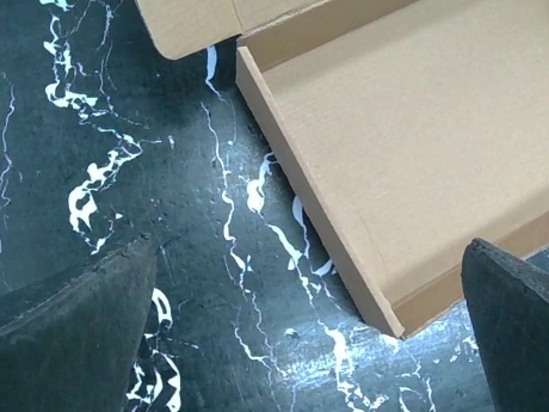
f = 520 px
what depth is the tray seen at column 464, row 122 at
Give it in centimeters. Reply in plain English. Looking through the camera, the tray seen at column 464, row 122 is about 35.1 centimetres away.
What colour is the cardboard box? The cardboard box is light brown.
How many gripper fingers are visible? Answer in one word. Two
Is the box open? Yes, it's open.
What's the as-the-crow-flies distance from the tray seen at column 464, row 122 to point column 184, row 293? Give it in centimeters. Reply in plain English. A straight line from the tray seen at column 464, row 122 to point column 184, row 293 would be 22.1 centimetres long.
